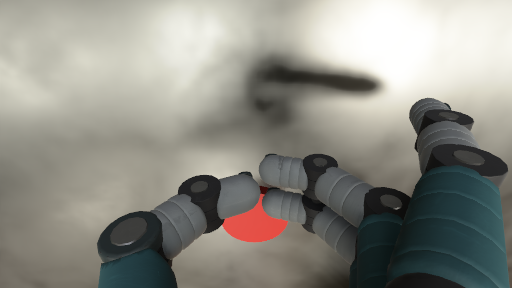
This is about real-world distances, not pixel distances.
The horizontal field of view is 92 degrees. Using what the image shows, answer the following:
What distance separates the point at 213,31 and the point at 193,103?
0.04 meters

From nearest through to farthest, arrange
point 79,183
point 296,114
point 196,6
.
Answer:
point 196,6
point 296,114
point 79,183

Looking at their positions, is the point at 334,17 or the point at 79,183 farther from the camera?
the point at 79,183

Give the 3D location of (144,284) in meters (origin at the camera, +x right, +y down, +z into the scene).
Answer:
(-0.034, 0.043, 0.075)

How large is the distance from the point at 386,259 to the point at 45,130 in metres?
0.20

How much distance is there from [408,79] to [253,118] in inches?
3.74

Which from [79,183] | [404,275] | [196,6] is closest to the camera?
[404,275]

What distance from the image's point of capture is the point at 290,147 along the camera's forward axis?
6.61 inches

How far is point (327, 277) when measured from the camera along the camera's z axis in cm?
24.0

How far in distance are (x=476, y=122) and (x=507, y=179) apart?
0.208 ft

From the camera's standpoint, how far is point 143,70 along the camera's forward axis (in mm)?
142

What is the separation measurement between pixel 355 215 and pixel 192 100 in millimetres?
110

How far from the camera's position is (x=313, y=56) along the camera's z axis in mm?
139

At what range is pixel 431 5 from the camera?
0.416ft

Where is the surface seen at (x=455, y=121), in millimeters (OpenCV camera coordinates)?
(75, -9, 93)

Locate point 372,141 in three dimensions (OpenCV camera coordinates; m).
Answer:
(0.079, -0.002, 0.166)

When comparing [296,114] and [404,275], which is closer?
[404,275]

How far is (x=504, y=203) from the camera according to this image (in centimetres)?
19.4

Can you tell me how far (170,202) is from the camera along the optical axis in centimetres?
10.8

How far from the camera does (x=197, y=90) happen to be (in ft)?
0.49

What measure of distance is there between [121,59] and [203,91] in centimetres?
4.8

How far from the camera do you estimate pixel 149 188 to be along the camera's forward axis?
0.606 feet

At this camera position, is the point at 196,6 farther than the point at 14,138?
No
